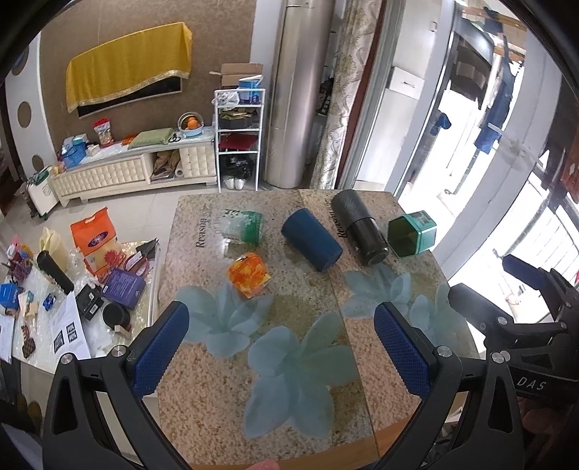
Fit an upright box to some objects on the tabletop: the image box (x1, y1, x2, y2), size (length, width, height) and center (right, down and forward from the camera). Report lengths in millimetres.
1. orange crumpled packet: [228, 252, 271, 298]; [60, 58, 70]; [-70, 81, 384] mm
2. green clear plastic cup: [220, 209, 263, 245]; [87, 49, 66]; [-101, -10, 464] mm
3. blue cylindrical cup: [282, 208, 342, 272]; [125, 58, 75]; [45, 21, 456] mm

